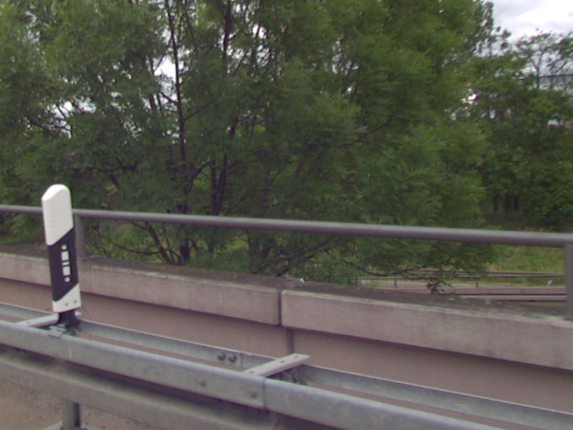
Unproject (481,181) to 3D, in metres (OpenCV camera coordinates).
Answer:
(2.21, -0.40, 9.17)

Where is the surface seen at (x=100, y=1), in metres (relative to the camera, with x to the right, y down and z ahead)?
(-1.63, -1.85, 6.16)

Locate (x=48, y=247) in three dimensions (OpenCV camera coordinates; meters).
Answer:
(-23.04, 3.24, 67.98)

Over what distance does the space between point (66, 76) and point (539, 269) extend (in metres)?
44.7

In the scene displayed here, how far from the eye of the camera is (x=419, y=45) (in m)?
8.55

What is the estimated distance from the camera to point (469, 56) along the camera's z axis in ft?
30.7

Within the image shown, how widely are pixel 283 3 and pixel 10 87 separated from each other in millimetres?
3019

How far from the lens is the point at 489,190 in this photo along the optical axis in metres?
9.55

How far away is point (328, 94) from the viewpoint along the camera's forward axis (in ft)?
22.9

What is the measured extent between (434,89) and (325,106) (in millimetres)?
2589

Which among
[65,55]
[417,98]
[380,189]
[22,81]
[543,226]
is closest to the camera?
[543,226]

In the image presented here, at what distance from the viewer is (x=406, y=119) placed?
28.6 feet

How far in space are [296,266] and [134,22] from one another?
4.27m

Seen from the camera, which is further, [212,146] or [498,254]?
[498,254]

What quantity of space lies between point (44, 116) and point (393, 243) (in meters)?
3.66

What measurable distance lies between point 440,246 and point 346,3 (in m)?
2.58

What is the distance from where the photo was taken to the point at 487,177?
947 cm

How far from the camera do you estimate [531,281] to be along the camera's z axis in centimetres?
4471

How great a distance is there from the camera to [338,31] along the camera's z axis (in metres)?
7.32

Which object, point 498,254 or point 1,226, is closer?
point 498,254

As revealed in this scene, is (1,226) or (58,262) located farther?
(1,226)

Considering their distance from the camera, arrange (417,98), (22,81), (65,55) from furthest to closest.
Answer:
1. (417,98)
2. (22,81)
3. (65,55)

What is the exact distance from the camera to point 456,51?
924 cm
